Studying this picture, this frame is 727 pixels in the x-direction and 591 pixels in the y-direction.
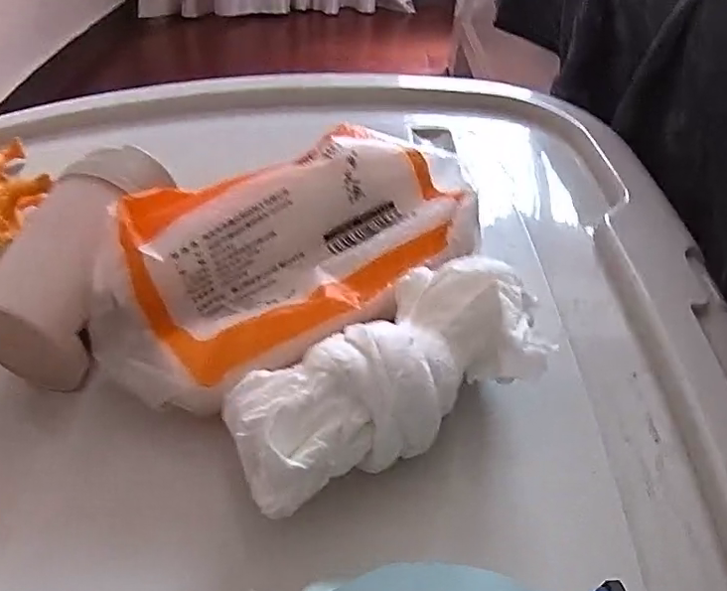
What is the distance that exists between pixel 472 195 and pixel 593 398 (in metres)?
0.08

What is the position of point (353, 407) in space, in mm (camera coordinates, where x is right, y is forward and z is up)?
(-3, 142, -26)

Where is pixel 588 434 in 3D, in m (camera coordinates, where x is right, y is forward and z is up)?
(0.066, 0.167, -0.039)

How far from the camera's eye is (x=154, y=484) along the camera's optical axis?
0.509 ft

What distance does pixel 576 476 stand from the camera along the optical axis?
0.16m

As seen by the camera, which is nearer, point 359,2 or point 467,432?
point 467,432

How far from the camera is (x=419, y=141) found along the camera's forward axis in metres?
0.30

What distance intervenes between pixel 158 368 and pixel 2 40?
1297 mm

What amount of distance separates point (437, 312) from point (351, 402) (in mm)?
34

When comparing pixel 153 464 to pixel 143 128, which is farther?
pixel 143 128

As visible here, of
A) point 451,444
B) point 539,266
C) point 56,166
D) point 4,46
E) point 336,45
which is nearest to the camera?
point 451,444

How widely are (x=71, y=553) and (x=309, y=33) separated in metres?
1.66

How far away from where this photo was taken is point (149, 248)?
167 millimetres

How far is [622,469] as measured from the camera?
0.16 m

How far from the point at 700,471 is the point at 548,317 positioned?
2.92 inches

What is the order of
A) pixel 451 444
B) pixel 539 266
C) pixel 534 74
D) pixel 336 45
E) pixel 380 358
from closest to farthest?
pixel 380 358 → pixel 451 444 → pixel 539 266 → pixel 534 74 → pixel 336 45

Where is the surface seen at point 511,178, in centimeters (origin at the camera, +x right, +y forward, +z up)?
(6.7, 27.6, 5.6)

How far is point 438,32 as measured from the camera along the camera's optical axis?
162.9cm

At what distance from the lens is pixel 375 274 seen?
0.18m

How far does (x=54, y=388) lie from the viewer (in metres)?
0.18

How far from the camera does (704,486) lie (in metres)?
0.15

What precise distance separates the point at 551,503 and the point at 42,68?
149.9 centimetres

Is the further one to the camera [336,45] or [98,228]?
[336,45]
